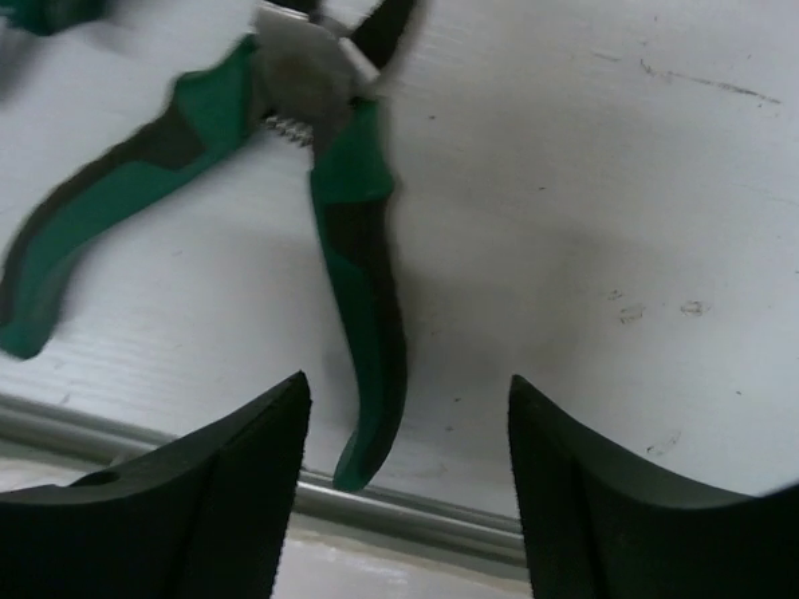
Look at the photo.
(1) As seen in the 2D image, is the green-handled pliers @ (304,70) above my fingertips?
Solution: Yes.
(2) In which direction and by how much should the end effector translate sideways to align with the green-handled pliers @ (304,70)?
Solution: Should be 17mm to the left.
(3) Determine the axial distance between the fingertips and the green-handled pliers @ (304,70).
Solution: The green-handled pliers @ (304,70) is 15mm ahead.
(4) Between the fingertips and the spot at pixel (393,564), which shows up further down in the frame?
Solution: In the frame, the spot at pixel (393,564) appears further down.
